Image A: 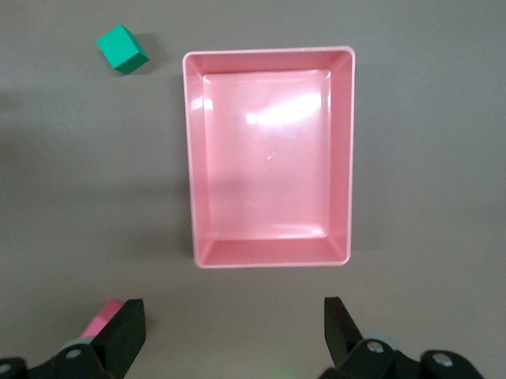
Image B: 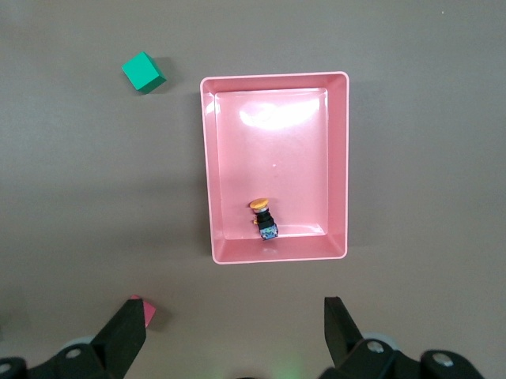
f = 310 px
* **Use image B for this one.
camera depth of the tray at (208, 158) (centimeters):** 53.3
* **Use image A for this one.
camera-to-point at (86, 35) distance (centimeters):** 51.6
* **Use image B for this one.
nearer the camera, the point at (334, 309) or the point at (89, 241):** point at (334, 309)
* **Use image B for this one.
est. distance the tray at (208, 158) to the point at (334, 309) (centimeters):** 42.9
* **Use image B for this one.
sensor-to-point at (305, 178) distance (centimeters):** 62.4
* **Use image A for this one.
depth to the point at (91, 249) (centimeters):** 58.6
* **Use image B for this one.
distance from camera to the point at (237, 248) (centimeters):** 60.5
